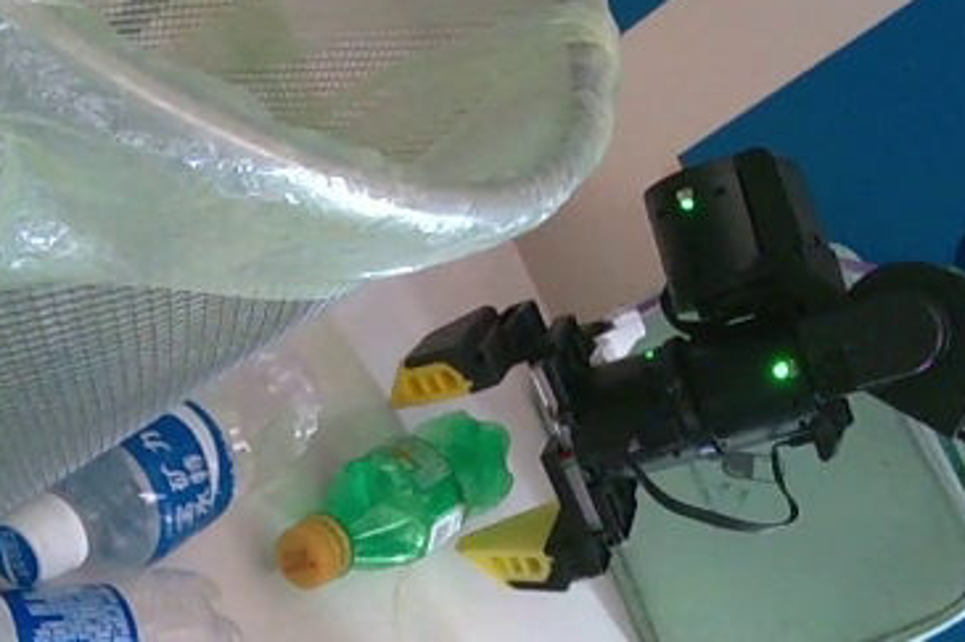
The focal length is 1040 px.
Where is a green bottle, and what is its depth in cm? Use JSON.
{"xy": [419, 490], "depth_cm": 50.0}
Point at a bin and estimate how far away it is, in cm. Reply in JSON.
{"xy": [162, 99], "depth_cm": 13.5}
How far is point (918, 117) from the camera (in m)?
0.72
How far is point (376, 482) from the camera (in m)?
0.49
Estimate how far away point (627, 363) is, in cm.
48.1
